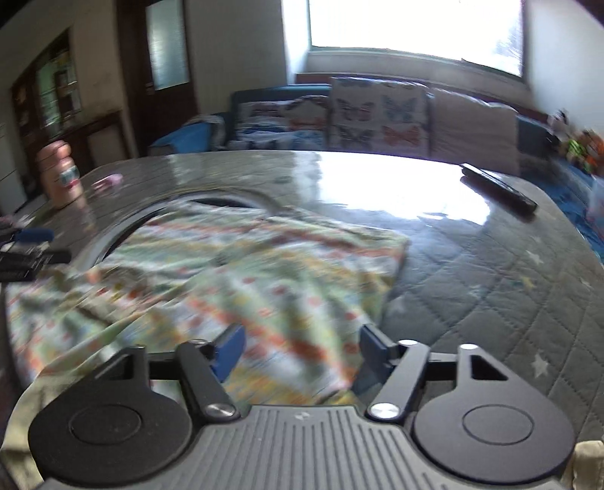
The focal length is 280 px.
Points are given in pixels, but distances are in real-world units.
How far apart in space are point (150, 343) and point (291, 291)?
0.126 m

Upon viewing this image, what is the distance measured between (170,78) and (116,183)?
95.43 inches

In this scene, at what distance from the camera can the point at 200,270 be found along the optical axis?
272 millimetres

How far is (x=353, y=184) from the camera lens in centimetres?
41.0

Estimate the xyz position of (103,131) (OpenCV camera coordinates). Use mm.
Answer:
(-2102, -1374, 2175)

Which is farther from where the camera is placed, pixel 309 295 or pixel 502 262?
pixel 502 262

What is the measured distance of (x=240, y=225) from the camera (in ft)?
1.096

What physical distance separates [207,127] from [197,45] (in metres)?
0.861

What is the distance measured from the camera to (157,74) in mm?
2061

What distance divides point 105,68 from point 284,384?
320.9 centimetres

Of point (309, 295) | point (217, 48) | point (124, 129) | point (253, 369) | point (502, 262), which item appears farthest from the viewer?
point (124, 129)

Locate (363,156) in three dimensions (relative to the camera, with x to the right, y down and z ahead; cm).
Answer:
(11.9, -20.3, 51.0)

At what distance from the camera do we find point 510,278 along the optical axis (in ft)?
0.774

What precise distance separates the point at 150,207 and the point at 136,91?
104.60 inches

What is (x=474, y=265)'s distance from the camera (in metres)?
0.256

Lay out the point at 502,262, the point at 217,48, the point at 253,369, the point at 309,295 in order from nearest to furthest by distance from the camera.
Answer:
the point at 253,369, the point at 309,295, the point at 502,262, the point at 217,48

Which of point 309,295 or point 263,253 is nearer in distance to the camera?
point 309,295

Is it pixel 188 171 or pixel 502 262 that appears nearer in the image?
pixel 502 262

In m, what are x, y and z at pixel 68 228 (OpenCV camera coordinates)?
(-0.428, -0.059, 0.379)

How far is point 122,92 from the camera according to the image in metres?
1.918

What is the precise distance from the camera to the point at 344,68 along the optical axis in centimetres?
201.6

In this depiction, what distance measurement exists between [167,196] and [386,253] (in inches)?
14.39

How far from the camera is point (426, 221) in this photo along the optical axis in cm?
32.4
